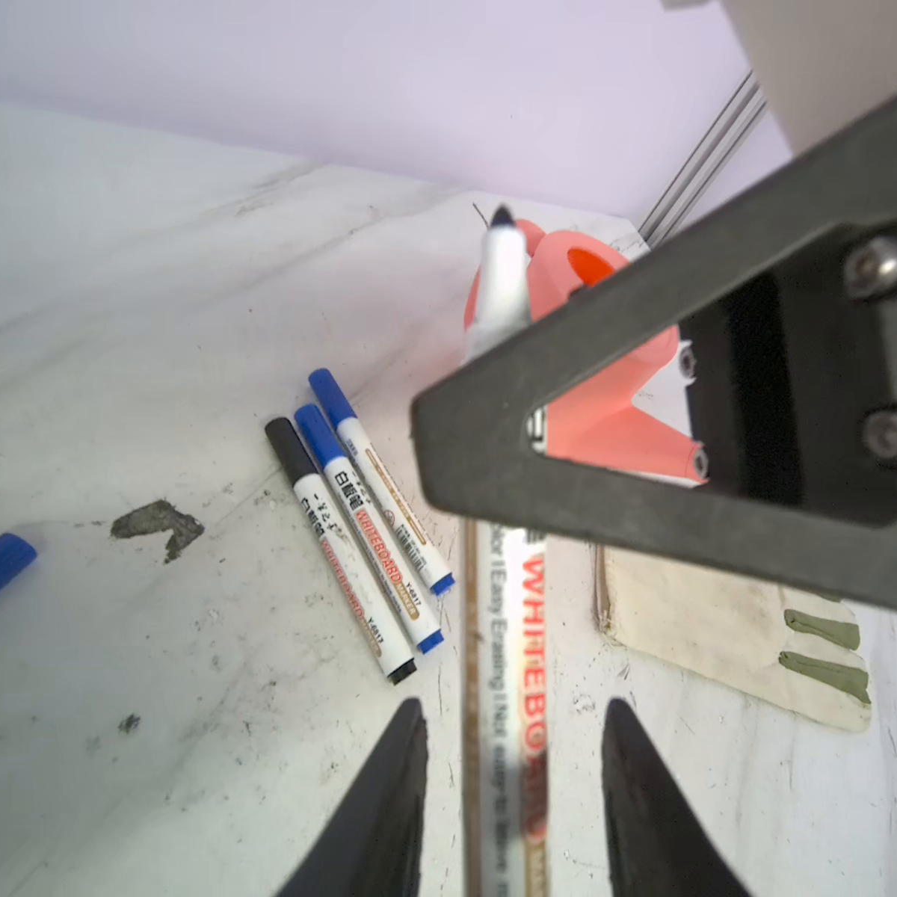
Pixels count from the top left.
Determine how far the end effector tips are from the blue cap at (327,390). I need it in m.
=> That's about 0.234 meters.
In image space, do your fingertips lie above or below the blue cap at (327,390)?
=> In the frame, the fingertips are below the blue cap at (327,390).
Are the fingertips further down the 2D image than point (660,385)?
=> Yes.
